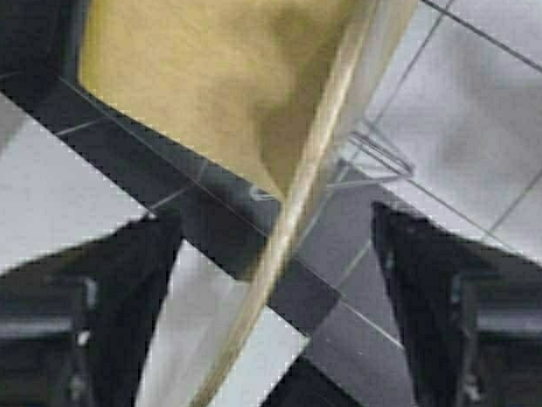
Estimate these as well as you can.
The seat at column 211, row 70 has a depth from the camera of 67.9 centimetres.
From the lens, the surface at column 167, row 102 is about 71.4 centimetres away.
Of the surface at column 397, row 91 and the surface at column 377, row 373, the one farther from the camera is the surface at column 377, row 373.
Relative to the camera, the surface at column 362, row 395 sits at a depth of 126.3 centimetres.
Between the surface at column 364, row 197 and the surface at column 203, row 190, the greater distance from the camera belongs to the surface at column 203, row 190.
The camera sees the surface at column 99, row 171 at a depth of 118.8 centimetres.
